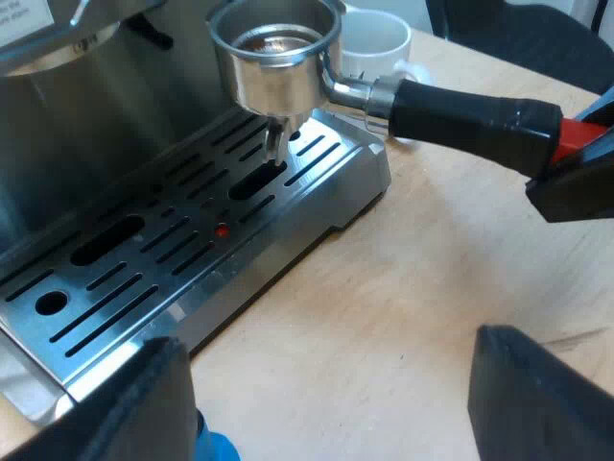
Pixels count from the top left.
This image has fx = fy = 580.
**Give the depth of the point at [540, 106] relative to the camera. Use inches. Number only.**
9.8

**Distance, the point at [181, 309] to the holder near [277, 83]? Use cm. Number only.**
16.4

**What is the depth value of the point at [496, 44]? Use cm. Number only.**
105.4

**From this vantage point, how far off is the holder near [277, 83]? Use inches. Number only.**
10.3

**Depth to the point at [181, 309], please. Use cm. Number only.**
36.1

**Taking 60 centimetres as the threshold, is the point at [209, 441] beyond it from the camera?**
nope

